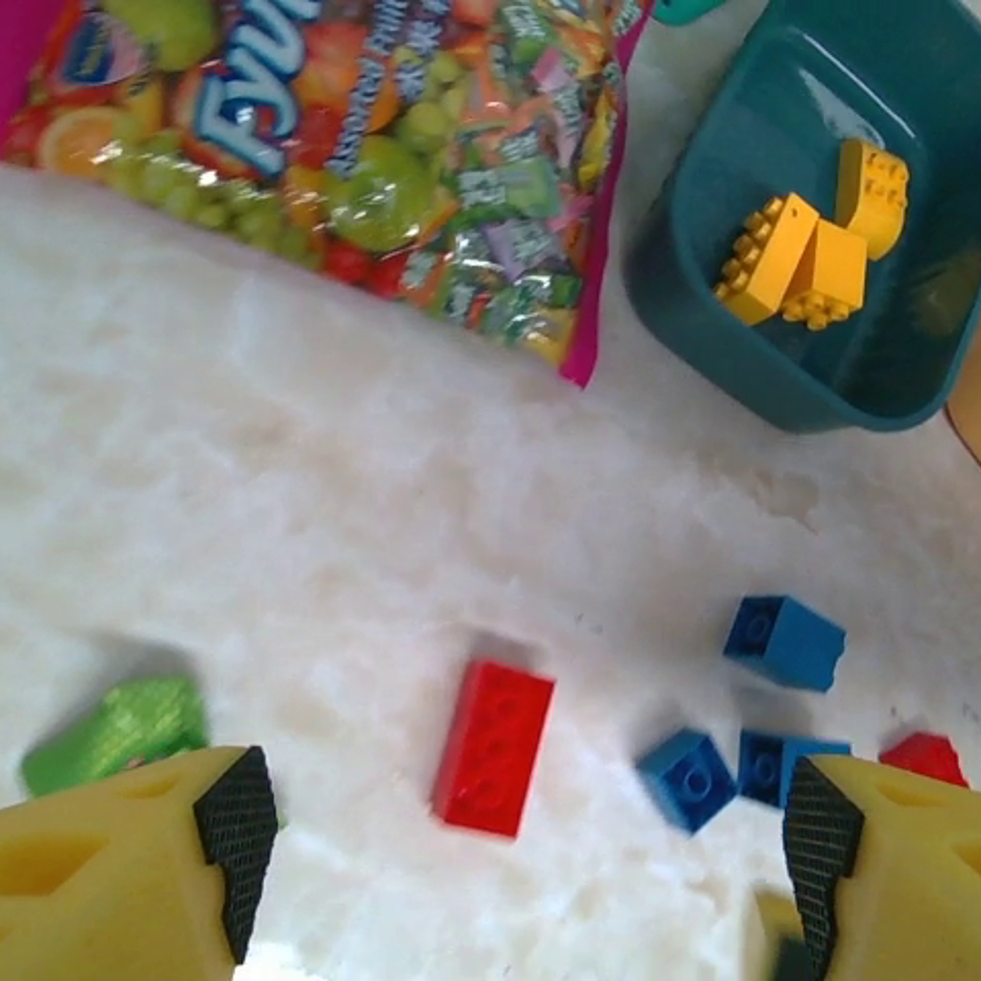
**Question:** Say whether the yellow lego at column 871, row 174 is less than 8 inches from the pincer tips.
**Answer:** No

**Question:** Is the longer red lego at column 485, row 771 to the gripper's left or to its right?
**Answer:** Left

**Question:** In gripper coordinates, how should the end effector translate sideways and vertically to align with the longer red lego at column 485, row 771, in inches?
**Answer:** 0.7 inches to the left; 6.3 inches down

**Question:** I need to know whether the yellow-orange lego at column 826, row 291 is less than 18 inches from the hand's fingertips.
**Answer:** Yes

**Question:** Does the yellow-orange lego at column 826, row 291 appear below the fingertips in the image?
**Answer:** No

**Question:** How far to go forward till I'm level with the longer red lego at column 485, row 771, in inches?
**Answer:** Approx. 6.5 inches

